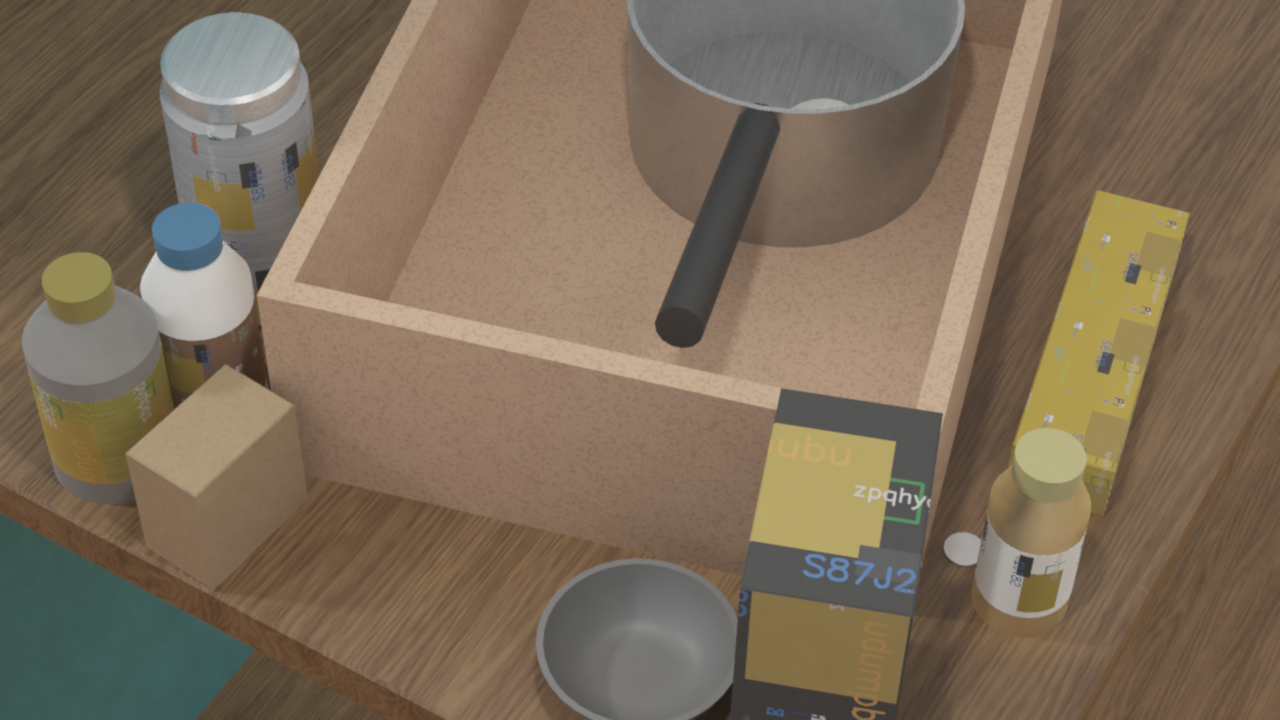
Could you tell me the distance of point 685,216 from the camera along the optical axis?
1267mm

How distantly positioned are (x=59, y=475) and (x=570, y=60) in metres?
0.376

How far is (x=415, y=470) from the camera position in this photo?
113.1cm

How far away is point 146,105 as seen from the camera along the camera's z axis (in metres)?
1.323

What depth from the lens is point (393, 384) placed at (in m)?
1.089

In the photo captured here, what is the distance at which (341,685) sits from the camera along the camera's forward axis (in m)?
1.103

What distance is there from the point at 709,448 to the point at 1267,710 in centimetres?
112.1

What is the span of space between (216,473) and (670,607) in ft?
0.682

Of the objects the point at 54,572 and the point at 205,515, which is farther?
the point at 54,572

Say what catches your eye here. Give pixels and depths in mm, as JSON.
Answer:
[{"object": "coin", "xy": [962, 549], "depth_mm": 1131}, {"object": "box", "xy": [1105, 332], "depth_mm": 1178}]

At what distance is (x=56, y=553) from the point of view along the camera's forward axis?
1.717m

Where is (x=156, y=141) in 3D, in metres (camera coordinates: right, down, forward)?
(-0.256, -0.116, 1.305)

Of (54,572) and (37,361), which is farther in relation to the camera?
(54,572)

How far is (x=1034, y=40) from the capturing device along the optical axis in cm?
118.7

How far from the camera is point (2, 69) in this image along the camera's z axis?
1.340 metres

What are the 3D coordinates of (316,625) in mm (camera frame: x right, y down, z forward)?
(-144, 118, 1100)

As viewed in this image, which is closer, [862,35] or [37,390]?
[37,390]

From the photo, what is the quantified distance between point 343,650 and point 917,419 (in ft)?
0.946
